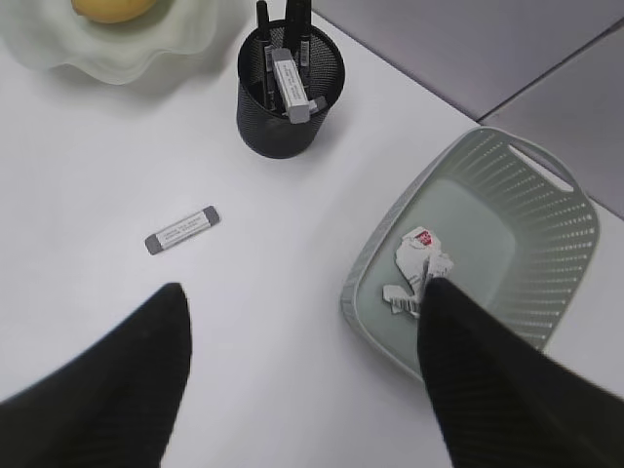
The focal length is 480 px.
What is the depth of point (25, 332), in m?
0.381
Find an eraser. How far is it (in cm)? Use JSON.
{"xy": [180, 231], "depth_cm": 40.2}
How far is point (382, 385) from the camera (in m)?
0.421
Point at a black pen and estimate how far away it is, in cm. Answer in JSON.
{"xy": [269, 73], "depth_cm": 38.2}
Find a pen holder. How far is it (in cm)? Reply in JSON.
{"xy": [269, 134], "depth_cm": 38.9}
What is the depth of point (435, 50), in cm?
45.0
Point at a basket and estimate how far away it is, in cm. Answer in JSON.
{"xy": [519, 234], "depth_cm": 45.9}
